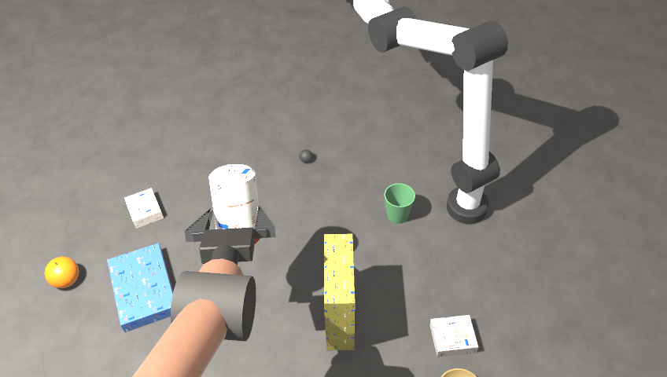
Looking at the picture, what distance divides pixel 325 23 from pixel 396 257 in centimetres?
94.6

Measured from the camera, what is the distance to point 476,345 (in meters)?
1.297

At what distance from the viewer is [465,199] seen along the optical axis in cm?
149.2

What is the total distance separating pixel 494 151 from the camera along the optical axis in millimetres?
1686

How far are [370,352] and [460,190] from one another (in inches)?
17.54

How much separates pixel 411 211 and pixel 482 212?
0.173 meters

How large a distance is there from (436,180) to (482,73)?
1.404ft

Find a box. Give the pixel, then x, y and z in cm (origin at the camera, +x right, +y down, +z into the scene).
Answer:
[453, 335], at (25.3, 31.1, 131.1)

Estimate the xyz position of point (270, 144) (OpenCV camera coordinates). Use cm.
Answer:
(-17.3, -12.3, 171.7)

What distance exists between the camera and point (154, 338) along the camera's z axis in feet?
4.422

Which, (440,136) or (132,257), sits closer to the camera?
(132,257)

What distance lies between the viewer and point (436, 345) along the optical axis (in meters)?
1.299

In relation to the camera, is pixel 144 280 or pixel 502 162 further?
pixel 502 162

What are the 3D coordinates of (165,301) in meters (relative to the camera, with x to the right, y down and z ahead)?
(-0.370, 0.249, 1.368)

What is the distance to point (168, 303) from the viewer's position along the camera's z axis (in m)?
1.364

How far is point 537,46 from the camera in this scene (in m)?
1.972

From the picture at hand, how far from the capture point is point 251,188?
1139 millimetres

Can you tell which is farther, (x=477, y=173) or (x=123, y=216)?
(x=123, y=216)
